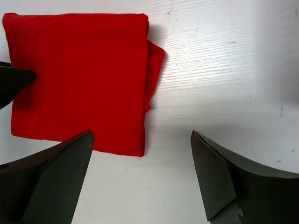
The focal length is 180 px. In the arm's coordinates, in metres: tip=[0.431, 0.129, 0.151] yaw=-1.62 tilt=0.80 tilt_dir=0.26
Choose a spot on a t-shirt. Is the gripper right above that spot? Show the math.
T-shirt: pixel (79, 75)
Where the gripper would land: (173, 114)
Offset right in the picture ≈ -0.146 m
Offset up in the picture ≈ 0.060 m
Picture right, in the arm's axes = (cos(yaw), sin(yaw)) = (cos(-1.62), sin(-1.62)) = (-0.049, -0.999)
Picture up, in the arm's axes = (-sin(yaw), cos(yaw)) = (0.999, -0.049)
Move = offset right * picture right + offset up * picture up = -0.146 * (-0.049, -0.999) + 0.060 * (0.999, -0.049) = (0.067, 0.143) m
New position = tip + move = (0.431, 0.129) + (0.067, 0.143) = (0.498, 0.272) m
Length of the move = sqrt(0.067^2 + 0.143^2) = 0.158 m
Lined up (within 0.02 m)? 0.158 >= 0.02, so no
